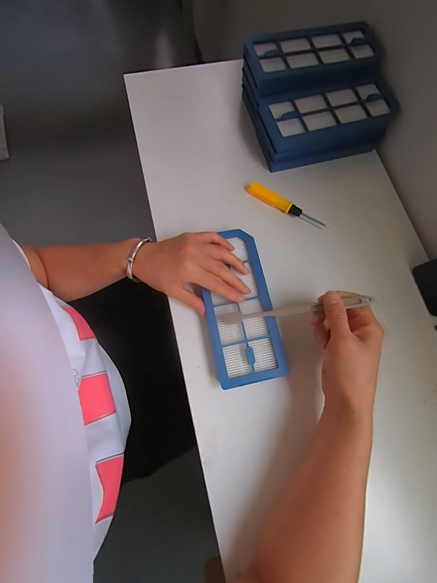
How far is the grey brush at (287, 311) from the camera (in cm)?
28.7
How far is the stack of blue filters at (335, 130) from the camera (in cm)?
38.3
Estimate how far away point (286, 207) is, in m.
0.36
